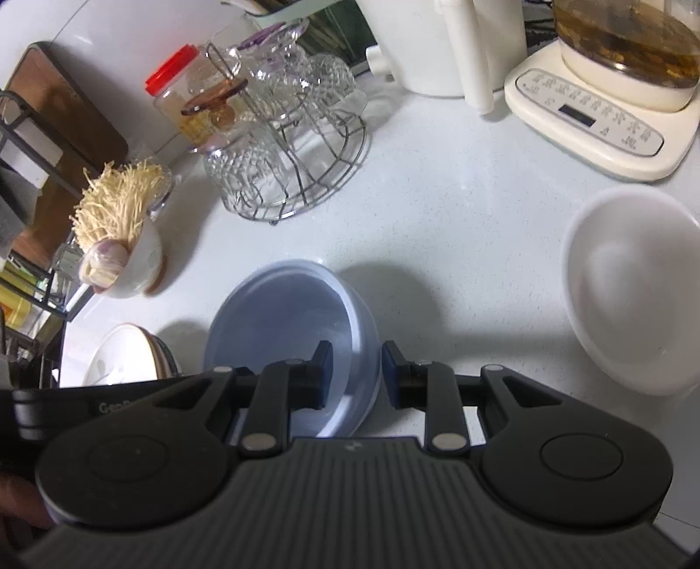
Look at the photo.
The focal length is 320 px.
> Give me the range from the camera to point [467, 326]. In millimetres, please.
191
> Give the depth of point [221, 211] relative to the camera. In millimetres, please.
358
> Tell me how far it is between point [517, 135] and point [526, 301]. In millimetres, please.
153
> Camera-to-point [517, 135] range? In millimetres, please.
241
